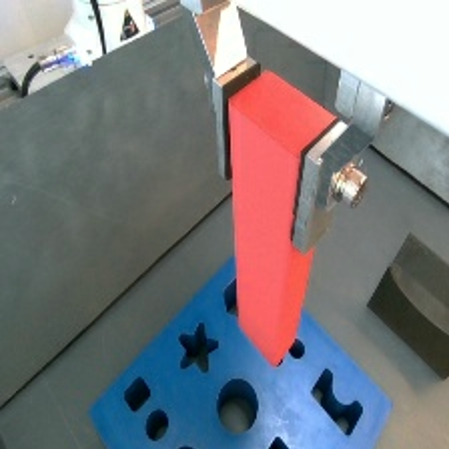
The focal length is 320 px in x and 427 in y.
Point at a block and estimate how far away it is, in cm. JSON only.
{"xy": [271, 123], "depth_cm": 12.3}
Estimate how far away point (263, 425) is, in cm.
31.7
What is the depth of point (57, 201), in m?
0.372
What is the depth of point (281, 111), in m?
0.126
